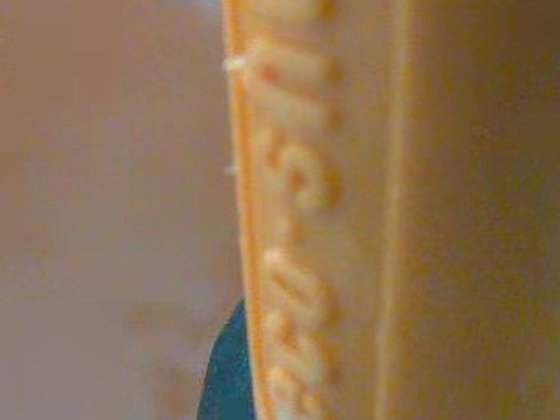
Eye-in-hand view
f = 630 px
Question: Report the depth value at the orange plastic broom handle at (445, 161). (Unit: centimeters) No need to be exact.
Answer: 5 centimeters

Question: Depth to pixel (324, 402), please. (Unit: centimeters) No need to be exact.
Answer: 7 centimeters

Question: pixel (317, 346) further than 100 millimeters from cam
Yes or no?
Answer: No

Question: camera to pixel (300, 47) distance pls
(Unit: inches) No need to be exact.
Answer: 2 inches

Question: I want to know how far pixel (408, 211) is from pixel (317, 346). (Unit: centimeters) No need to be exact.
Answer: 2 centimeters

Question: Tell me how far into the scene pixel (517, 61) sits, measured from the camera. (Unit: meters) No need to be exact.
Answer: 0.05 meters

